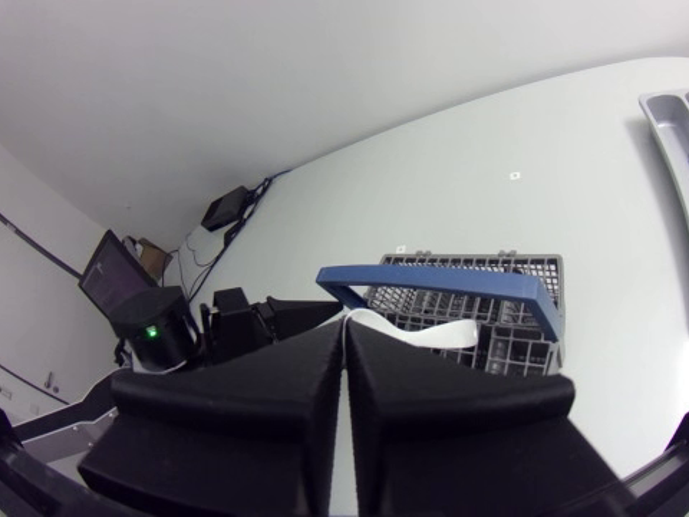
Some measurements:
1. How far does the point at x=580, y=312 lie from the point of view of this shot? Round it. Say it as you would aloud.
twelve inches
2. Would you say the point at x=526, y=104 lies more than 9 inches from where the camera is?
yes
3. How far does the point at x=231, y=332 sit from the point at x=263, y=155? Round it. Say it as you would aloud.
thirty-four inches
